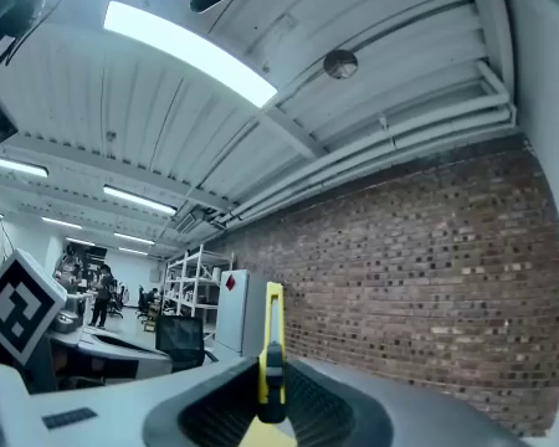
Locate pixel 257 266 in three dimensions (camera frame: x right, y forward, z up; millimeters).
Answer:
(-315, 2642, -613)

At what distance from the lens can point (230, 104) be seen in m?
1.617

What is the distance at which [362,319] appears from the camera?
136.5 cm

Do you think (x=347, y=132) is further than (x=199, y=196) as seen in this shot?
No

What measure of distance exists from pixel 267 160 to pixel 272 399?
7.951 feet

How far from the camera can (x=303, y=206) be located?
2.355 m

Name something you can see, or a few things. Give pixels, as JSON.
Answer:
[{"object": "knife", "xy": [270, 354]}]

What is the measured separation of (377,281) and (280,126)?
1548 mm

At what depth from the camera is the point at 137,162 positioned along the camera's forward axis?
223.8 centimetres

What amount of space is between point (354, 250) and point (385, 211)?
0.445 meters

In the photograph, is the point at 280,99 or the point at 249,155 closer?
the point at 280,99

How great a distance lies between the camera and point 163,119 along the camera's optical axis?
170.5 cm

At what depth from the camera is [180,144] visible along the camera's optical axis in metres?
2.047

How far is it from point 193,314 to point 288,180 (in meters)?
2.285

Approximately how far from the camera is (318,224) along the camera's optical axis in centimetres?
208.8

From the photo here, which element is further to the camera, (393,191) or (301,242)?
(301,242)

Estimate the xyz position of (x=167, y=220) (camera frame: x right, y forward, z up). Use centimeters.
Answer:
(-255.4, 395.0, 15.2)

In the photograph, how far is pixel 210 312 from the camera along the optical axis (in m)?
3.174
